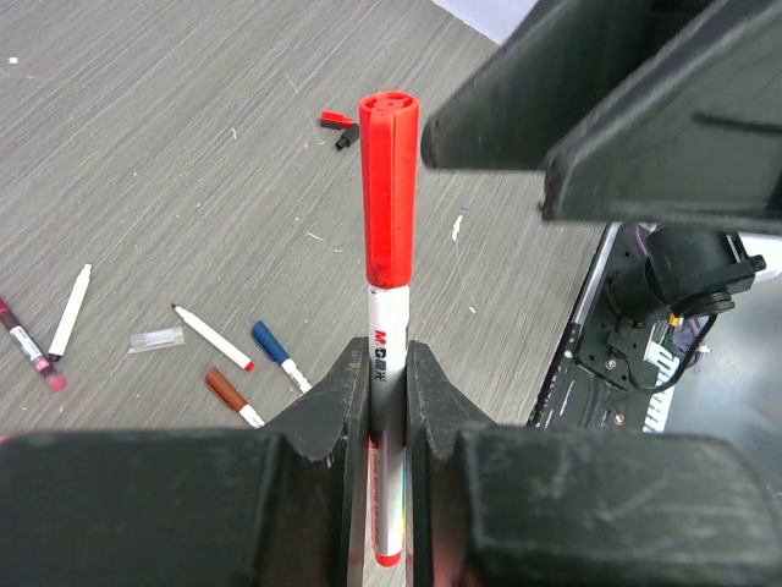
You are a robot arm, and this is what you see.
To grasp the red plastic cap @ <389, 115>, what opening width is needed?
1.1 cm

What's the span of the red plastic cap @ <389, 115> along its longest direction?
4.2 cm

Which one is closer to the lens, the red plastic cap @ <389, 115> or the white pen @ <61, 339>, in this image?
the red plastic cap

